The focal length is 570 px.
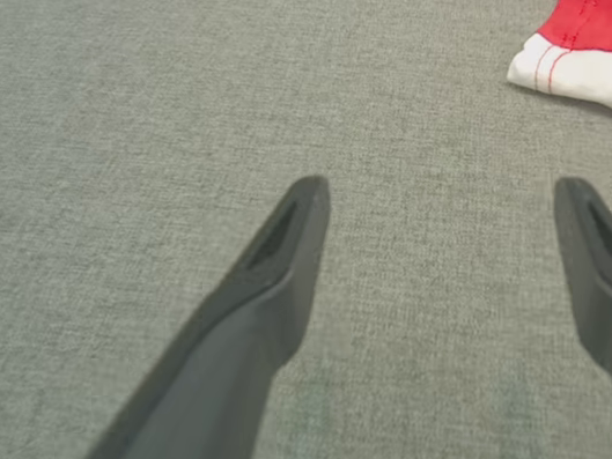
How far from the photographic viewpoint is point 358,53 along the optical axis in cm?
21.1

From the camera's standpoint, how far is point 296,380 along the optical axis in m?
0.142

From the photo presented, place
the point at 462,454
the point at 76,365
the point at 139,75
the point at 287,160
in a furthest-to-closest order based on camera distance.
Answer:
the point at 139,75 → the point at 287,160 → the point at 76,365 → the point at 462,454

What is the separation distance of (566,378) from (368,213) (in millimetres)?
69

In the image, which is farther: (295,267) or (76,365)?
(76,365)

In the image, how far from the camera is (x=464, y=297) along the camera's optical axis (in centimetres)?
14.6

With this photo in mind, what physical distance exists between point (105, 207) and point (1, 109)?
68 mm

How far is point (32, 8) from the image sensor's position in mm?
259

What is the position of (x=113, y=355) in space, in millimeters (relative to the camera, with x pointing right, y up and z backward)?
(-45, -30, -153)

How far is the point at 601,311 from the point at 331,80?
0.144m

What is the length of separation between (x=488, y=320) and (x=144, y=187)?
109 mm

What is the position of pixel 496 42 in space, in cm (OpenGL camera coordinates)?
(7.4, 7.3, -20.7)

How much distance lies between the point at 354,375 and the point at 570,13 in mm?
158

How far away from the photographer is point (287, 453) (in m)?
0.135

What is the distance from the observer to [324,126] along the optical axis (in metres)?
0.189

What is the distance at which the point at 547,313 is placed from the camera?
0.459ft

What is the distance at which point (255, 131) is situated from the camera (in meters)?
0.192

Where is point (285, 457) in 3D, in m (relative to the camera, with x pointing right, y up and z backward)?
(-0.004, -0.050, -0.134)

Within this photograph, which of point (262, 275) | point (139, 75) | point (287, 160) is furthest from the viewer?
point (139, 75)

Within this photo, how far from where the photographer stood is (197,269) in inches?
6.42

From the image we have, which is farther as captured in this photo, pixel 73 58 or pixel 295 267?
pixel 73 58

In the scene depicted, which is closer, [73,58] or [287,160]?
[287,160]
